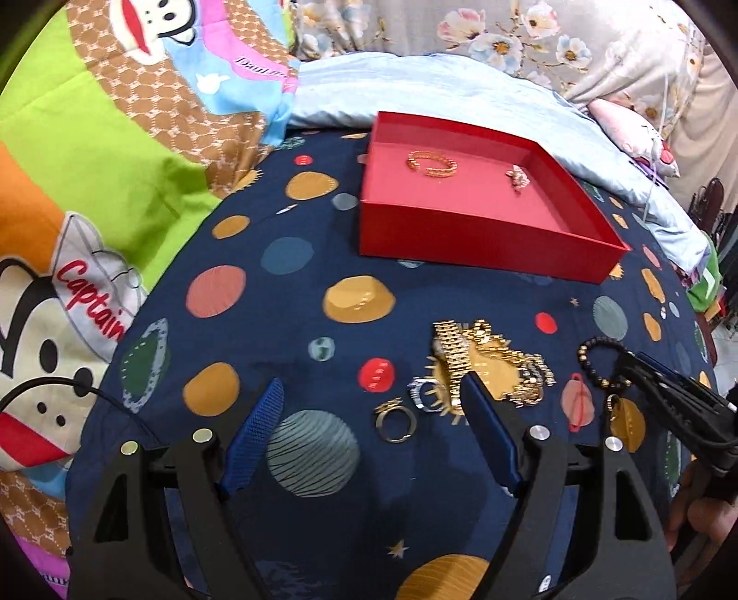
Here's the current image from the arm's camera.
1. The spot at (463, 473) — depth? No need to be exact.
That's 126 mm.
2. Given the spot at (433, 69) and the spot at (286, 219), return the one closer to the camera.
The spot at (286, 219) is closer to the camera.
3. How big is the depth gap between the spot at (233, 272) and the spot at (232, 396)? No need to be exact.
59 mm behind.
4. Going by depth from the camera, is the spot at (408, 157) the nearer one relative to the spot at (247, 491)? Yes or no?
no
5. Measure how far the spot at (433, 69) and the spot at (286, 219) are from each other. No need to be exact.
Roughly 921 mm in a straight line.
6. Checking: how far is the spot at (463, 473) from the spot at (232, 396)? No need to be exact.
roughly 135 mm
